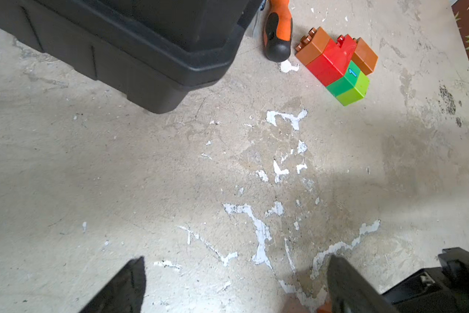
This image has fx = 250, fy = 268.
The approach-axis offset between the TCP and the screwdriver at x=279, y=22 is 9.4 inches.
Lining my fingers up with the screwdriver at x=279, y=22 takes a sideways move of 1.7 inches to the right.
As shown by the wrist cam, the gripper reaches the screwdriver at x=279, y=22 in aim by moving up.
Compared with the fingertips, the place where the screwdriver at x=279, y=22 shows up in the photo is higher.
